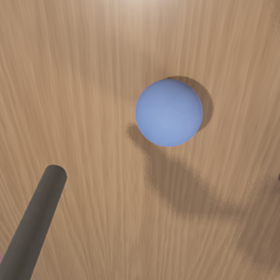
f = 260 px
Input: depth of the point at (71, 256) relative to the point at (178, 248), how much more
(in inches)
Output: approx. 2.2 inches
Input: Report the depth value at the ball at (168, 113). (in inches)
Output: approx. 6.2 inches
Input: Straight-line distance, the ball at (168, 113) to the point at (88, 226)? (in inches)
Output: approx. 8.4 inches
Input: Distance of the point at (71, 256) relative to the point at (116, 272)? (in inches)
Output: approx. 2.6 inches
